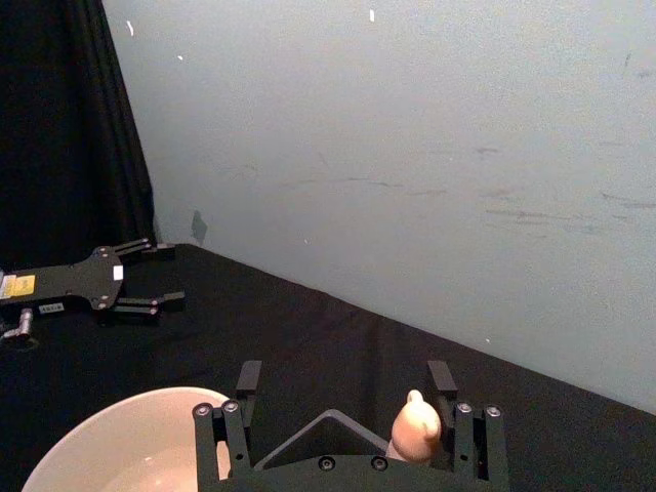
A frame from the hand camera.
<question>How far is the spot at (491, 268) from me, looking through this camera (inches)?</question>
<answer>It's about 16.5 in away.</answer>
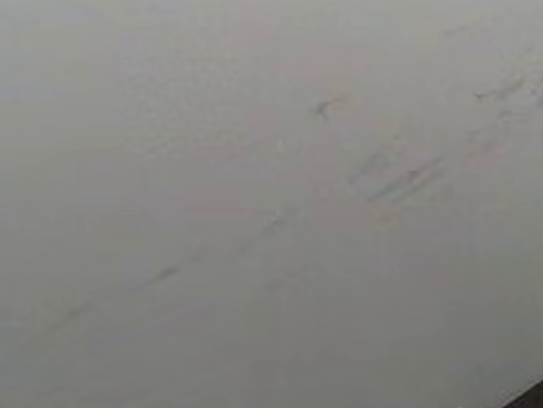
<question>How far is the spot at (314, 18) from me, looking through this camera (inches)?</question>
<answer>It's about 15.8 in away.</answer>
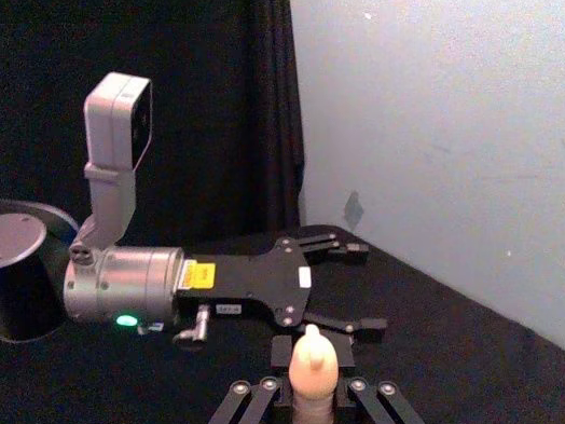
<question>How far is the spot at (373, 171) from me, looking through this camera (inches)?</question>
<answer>It's about 27.8 in away.</answer>
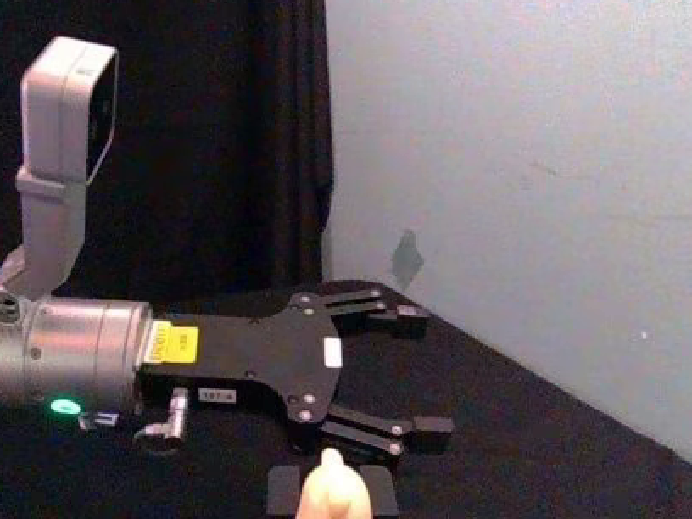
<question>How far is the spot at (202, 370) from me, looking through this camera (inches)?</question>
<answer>It's about 12.2 in away.</answer>
